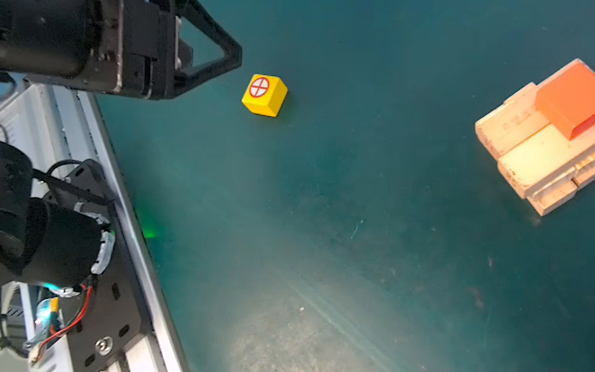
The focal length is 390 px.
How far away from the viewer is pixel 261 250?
1.063 feet

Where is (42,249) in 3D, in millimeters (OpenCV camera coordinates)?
(-190, 45, 335)

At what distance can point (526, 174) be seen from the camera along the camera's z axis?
0.685 ft

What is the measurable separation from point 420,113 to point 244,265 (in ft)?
0.599

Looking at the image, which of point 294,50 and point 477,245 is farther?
point 294,50

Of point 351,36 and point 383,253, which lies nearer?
point 383,253

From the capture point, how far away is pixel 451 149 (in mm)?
280

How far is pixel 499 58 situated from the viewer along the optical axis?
289 mm

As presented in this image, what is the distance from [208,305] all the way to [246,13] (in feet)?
0.967

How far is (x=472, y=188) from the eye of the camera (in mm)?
263

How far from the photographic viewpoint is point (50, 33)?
20.7 centimetres

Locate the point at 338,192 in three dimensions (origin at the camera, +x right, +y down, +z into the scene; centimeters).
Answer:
(3.6, 0.4, 31.1)

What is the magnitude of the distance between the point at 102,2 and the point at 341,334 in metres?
0.231

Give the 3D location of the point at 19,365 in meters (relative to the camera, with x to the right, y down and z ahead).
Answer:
(-0.237, 0.148, 0.388)

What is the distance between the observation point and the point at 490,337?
0.225 meters

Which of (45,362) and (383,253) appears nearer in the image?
(383,253)

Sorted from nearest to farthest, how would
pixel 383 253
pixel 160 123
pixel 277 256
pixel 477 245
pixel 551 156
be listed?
pixel 551 156 < pixel 477 245 < pixel 383 253 < pixel 277 256 < pixel 160 123

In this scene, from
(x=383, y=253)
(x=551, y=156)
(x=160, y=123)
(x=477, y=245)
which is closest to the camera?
(x=551, y=156)

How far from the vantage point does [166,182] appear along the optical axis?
40.1 cm

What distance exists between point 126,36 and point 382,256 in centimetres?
19.9

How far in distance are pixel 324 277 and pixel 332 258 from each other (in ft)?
0.049

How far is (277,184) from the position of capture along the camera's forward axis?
13.44 inches

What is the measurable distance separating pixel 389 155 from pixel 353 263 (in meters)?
0.085
